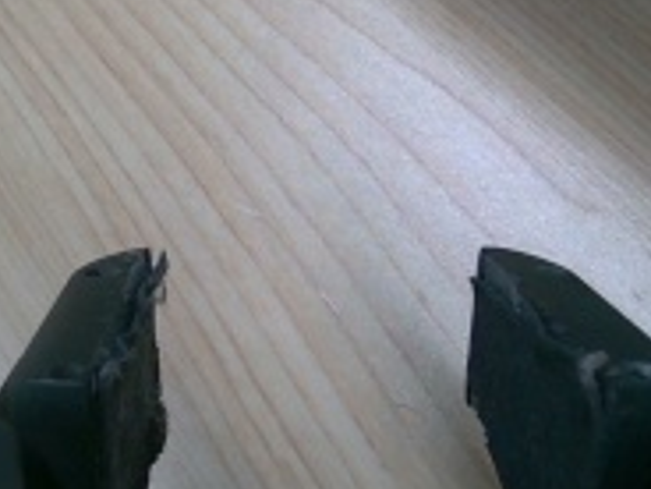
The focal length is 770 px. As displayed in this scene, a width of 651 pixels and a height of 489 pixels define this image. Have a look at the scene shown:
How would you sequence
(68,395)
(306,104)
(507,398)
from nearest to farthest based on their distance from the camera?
(68,395) < (507,398) < (306,104)

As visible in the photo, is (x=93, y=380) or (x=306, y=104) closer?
(x=93, y=380)

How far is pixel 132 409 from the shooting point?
3.19 inches

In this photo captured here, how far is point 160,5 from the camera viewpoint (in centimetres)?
18.2

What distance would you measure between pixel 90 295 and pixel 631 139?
10.6 cm

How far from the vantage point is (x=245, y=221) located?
0.159 m

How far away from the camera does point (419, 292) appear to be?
147 mm

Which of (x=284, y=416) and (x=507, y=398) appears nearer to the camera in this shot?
(x=507, y=398)

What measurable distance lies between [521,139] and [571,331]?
80mm

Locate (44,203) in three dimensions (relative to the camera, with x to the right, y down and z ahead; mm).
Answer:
(-64, -9, 171)

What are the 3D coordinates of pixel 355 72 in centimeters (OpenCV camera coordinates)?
(0.6, -3.6, 16.5)

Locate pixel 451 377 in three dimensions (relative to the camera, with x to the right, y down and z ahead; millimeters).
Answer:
(22, 24, 140)

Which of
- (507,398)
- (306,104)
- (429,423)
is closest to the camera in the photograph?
(507,398)

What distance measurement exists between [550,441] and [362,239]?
76 millimetres

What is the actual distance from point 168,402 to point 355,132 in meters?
0.066

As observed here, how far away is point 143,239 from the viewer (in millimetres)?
162

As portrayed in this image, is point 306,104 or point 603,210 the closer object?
point 603,210

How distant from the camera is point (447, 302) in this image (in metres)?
0.145

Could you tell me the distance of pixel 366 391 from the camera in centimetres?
14.2

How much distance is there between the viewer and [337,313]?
14.8 cm

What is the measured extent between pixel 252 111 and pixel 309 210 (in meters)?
0.027

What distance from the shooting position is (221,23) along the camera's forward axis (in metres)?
0.177

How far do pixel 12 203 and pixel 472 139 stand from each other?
0.338ft
